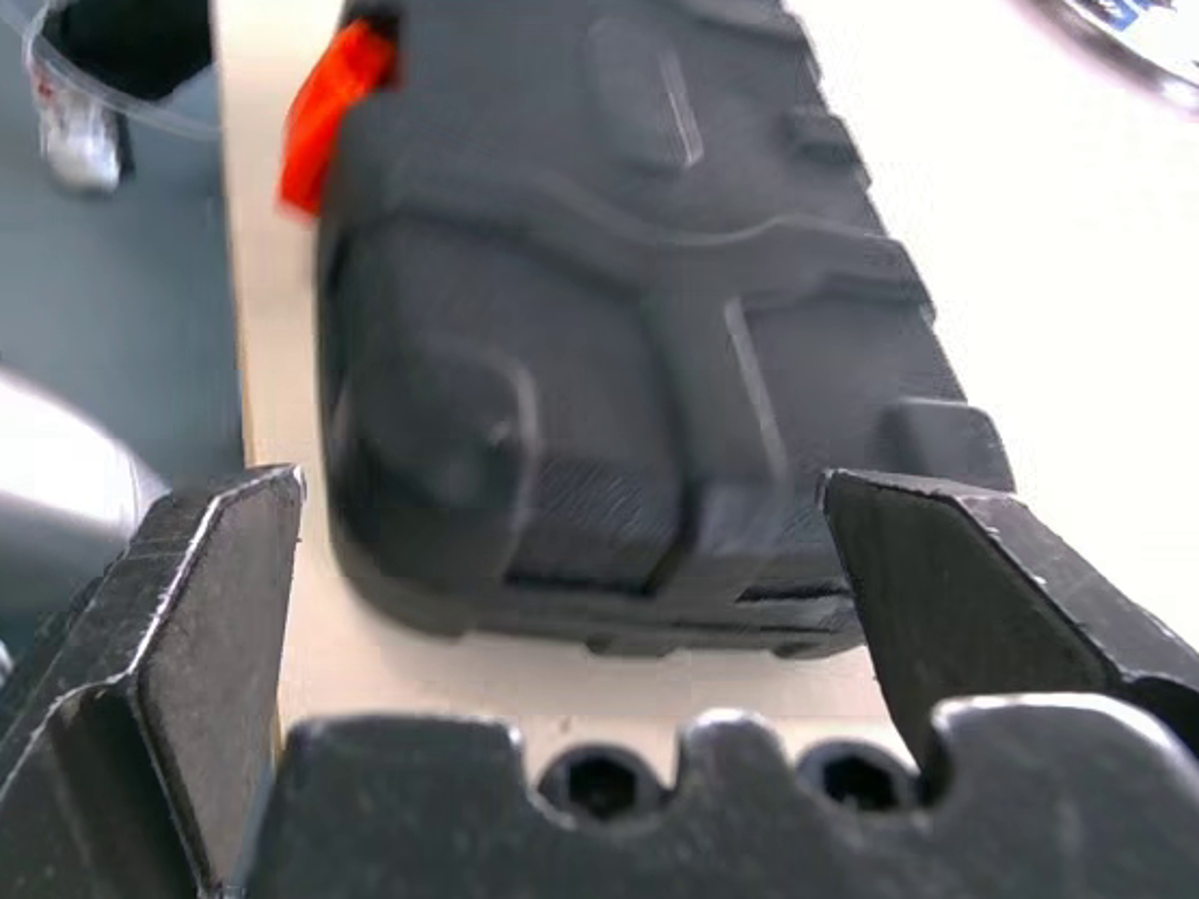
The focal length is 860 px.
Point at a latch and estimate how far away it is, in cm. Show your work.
Location: (329, 111)
Endpoints: (281, 202), (373, 28)
Span in the image = √((373 - 281)² + (202 - 28)²) = 197 px
True span ≈ 5.1 cm
Distance = focal length · true span / span in the image = 860 · 5.1 / 197 = 22.3 cm
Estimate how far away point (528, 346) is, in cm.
17.8
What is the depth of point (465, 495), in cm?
16.5
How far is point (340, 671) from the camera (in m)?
0.182
